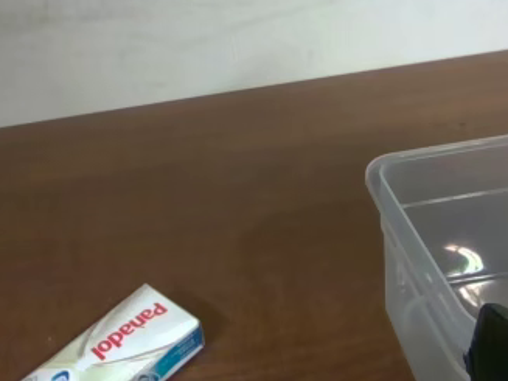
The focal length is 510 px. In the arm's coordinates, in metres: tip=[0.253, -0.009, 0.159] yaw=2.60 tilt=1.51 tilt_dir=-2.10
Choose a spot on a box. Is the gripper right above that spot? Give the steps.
Box: pixel (100, 377)
Spot straight below the gripper: below the picture
Offset right in the picture: about -0.084 m
Offset up in the picture: about 0.100 m
Picture right, in the arm's axes = (cos(yaw), sin(yaw)) = (cos(2.60), sin(2.60)) = (-0.857, 0.516)
Picture up, in the arm's axes = (-sin(yaw), cos(yaw)) = (-0.516, -0.857)
Move = offset right * picture right + offset up * picture up = -0.084 * (-0.857, 0.516) + 0.100 * (-0.516, -0.857) = (0.020, -0.129) m
New position = tip + move = (0.253, -0.009) + (0.020, -0.129) = (0.273, -0.138) m
Length of the move = sqrt(0.020^2 + (-0.129)^2) = 0.131 m
Lined up (within 0.02 m)? 0.131 >= 0.02, so no
